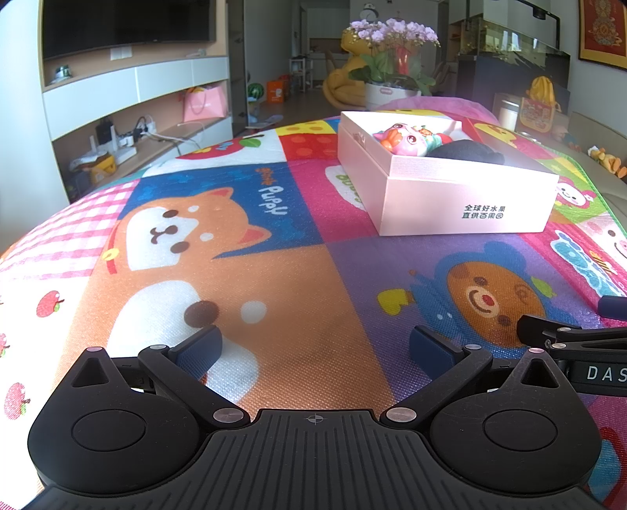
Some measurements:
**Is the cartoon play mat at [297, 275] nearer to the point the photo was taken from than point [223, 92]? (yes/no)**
Yes

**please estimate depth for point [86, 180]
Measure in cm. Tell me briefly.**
Point [86, 180] has a depth from the camera of 94.3 centimeters.

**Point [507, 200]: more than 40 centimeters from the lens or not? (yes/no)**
No

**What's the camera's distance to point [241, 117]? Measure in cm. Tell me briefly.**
The camera is separated from point [241, 117] by 233.3 centimeters.

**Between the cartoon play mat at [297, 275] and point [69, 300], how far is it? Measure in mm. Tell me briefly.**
The 3D distance between point [69, 300] and the cartoon play mat at [297, 275] comes to 180 millimeters.

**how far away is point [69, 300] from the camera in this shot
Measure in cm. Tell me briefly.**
Point [69, 300] lies at roughly 16.5 centimeters from the camera.

